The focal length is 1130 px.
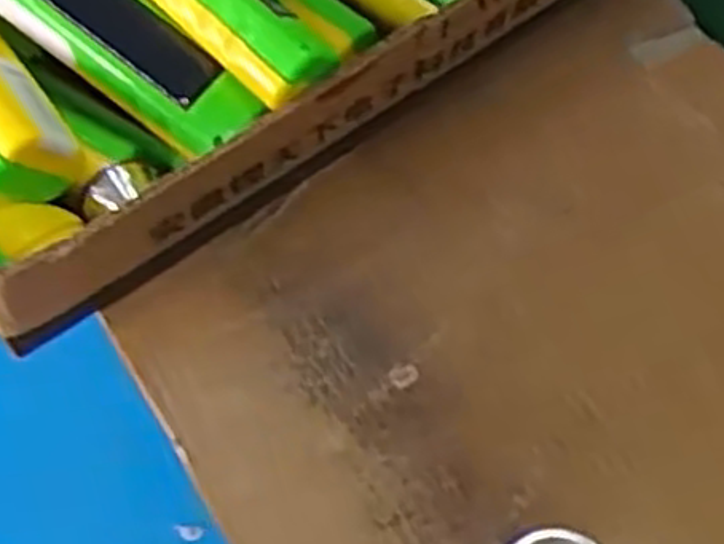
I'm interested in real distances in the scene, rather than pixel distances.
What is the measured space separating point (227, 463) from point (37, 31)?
8.05 inches

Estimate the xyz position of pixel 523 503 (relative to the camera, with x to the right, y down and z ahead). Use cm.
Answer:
(6.6, 9.5, 46.3)

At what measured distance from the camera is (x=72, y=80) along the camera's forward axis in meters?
0.517

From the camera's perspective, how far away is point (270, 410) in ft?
1.602

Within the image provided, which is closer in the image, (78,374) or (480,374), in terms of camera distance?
(480,374)

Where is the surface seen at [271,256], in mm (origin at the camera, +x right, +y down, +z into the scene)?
(-42, -8, 530)

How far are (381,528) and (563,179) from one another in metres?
0.192

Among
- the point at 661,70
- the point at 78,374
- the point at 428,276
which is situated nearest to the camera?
the point at 428,276

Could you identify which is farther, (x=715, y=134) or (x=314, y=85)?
(x=715, y=134)

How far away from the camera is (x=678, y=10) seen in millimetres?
587

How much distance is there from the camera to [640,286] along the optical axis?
512 mm

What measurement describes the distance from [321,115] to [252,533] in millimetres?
183

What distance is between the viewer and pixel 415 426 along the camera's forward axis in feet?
1.578

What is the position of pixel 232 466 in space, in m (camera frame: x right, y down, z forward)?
(-0.054, 0.082, 0.475)

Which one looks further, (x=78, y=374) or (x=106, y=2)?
(x=78, y=374)

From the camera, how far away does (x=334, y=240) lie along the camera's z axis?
53.0cm

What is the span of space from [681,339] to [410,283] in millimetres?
123

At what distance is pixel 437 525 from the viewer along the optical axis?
1.511 ft

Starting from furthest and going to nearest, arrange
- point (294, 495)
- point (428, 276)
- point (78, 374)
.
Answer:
1. point (78, 374)
2. point (428, 276)
3. point (294, 495)

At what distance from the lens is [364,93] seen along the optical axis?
0.510 meters

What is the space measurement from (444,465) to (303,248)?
0.410ft

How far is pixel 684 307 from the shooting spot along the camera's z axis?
1.652 feet

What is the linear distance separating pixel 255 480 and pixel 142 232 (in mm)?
115
